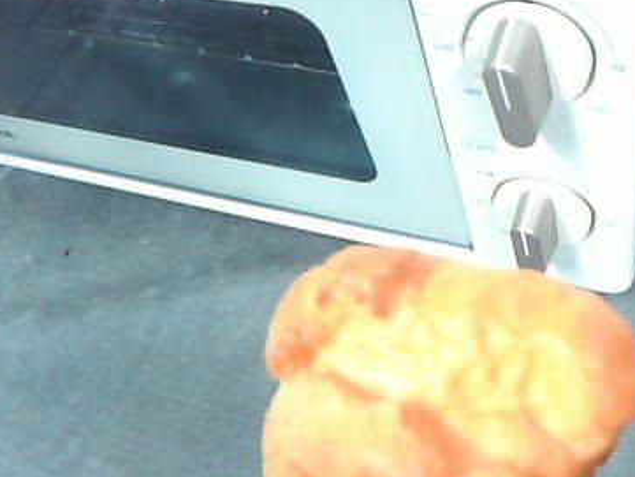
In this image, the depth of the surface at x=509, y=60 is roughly 20 cm.
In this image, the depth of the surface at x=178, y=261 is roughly 41 cm.
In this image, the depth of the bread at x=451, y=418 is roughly 9 cm.
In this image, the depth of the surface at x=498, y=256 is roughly 32 cm.
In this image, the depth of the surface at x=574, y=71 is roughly 21 cm.
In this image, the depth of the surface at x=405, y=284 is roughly 10 cm.
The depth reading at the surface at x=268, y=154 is 33 cm.
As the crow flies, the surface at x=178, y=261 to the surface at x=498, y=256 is 17 cm.
